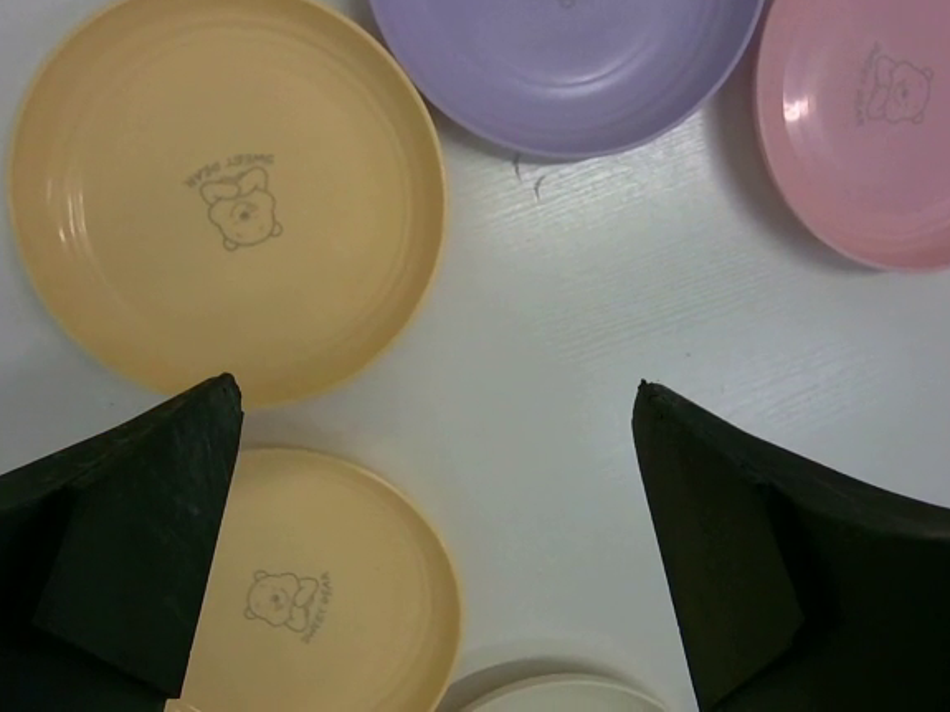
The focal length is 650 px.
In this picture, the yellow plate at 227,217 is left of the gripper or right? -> Left
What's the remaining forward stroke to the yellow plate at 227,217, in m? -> 0.162 m
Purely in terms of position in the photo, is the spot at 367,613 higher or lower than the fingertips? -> Lower
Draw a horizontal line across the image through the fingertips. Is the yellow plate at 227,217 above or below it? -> Above
